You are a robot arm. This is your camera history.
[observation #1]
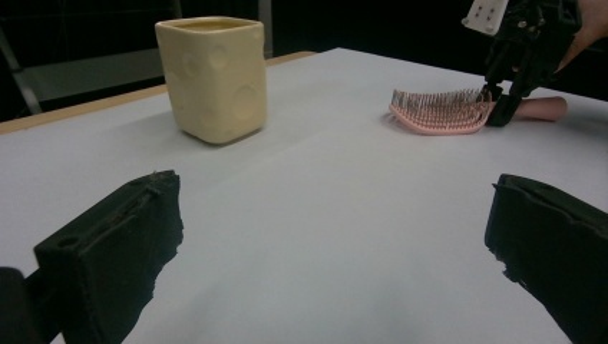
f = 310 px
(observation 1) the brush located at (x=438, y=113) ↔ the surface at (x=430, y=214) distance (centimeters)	18
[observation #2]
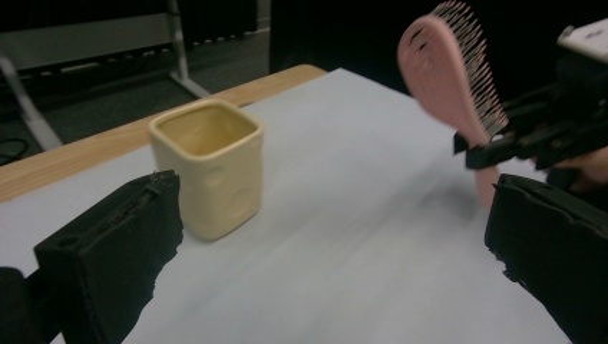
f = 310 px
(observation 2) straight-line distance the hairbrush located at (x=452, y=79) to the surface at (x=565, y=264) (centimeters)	18
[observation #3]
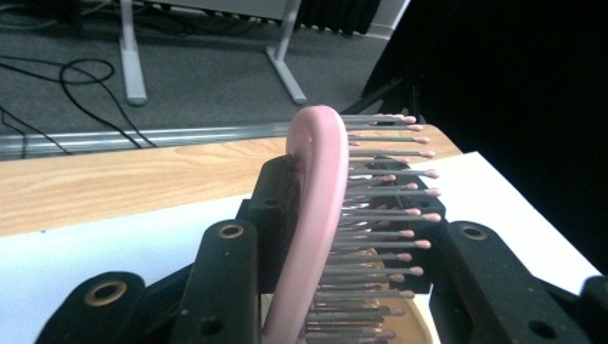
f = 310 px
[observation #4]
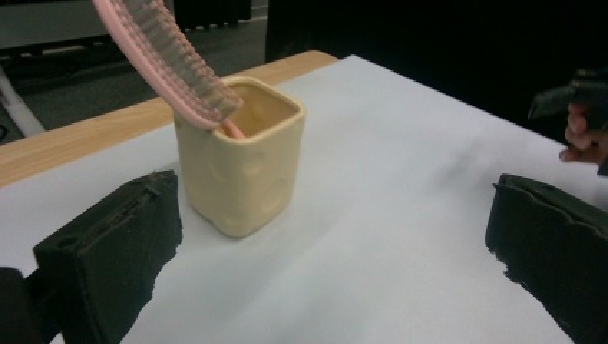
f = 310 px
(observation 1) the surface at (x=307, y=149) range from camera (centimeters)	32
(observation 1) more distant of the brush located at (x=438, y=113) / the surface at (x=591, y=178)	brush located at (x=438, y=113)
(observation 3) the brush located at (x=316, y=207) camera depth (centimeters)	6
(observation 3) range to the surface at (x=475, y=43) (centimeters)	114
